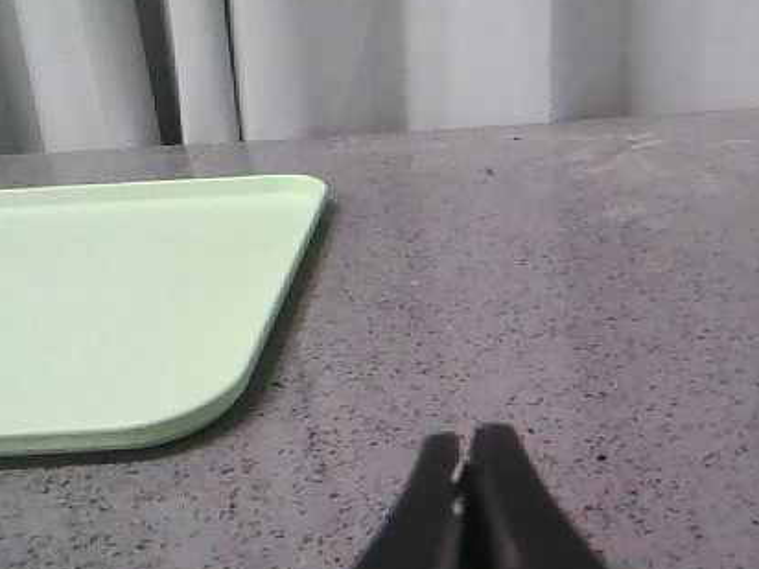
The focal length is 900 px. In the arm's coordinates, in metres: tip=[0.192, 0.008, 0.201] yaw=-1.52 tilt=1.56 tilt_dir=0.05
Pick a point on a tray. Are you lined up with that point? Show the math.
Tray: pixel (46, 310)
Spot straight below the gripper: below the image
Gap right in the image ~ -0.203 m
Gap up in the image ~ 0.273 m
Image right, in the arm's axes = (cos(yaw), sin(yaw)) = (cos(-1.52), sin(-1.52)) = (0.051, -0.999)
Image up, in the arm's axes = (-sin(yaw), cos(yaw)) = (0.999, 0.051)
Move = gap right * image right + gap up * image up = -0.203 * (0.051, -0.999) + 0.273 * (0.999, 0.051) = (0.262, 0.217) m
New position = tip + move = (0.192, 0.008) + (0.262, 0.217) = (0.454, 0.225) m
Distance to move = sqrt(0.262**2 + 0.217**2) = 0.340 m
Lined up (within 0.02 m)? 0.340 >= 0.02, so no
